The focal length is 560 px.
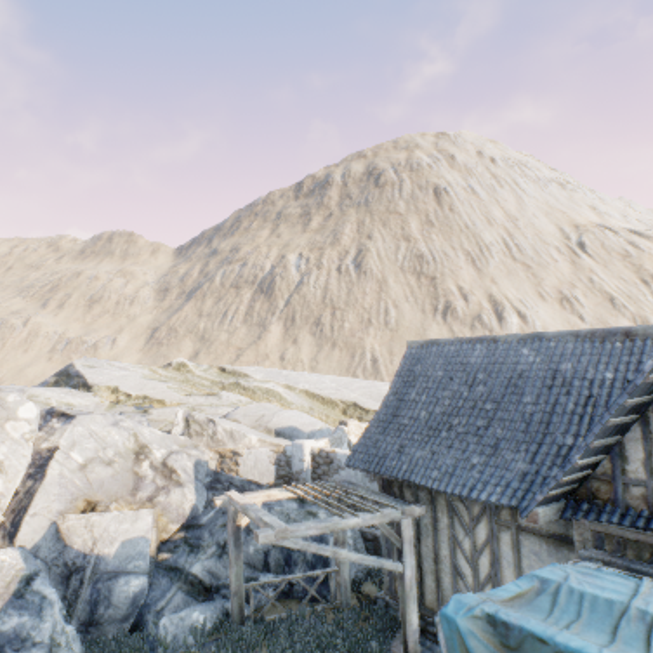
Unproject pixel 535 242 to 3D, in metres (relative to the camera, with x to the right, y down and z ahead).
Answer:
(28.66, -11.75, 81.22)

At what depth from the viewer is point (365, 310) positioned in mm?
71430

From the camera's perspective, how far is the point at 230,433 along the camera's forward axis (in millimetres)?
20629

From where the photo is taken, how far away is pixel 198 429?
2046 cm

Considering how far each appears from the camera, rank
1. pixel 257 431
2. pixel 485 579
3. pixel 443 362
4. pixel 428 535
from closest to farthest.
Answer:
pixel 485 579
pixel 428 535
pixel 443 362
pixel 257 431

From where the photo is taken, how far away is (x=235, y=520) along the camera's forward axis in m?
12.6

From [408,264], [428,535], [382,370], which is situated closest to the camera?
[428,535]

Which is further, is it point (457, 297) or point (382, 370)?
point (457, 297)

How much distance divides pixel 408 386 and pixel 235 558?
5950 mm

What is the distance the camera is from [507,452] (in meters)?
11.3

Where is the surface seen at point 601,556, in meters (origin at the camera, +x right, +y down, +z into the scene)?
(3.94, 3.35, 8.68)

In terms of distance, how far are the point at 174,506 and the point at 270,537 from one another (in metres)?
7.17

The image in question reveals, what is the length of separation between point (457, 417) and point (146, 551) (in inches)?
338

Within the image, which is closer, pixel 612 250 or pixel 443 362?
pixel 443 362

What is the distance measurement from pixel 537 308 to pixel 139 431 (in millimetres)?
59744

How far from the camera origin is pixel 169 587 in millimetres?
13616

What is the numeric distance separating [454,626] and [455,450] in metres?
5.64

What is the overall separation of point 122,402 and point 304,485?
1547 centimetres

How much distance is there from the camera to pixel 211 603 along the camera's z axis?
13265 mm

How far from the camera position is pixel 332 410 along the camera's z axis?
100.0 feet

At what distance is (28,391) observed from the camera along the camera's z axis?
2384 cm

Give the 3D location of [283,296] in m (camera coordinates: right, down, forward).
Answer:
(-6.29, -4.21, 77.72)

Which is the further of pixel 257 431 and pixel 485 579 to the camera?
pixel 257 431
